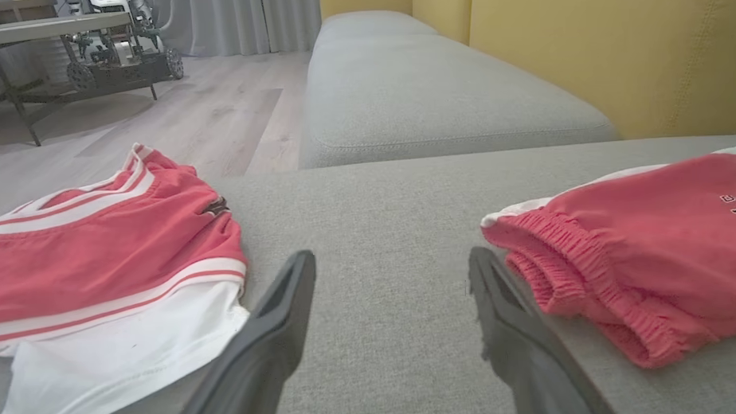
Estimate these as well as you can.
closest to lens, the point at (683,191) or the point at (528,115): The point at (683,191)
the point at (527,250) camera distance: 23.3 cm
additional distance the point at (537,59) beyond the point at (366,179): 55.1 cm
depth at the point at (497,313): 8.1 cm
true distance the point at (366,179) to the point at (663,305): 27.3 cm
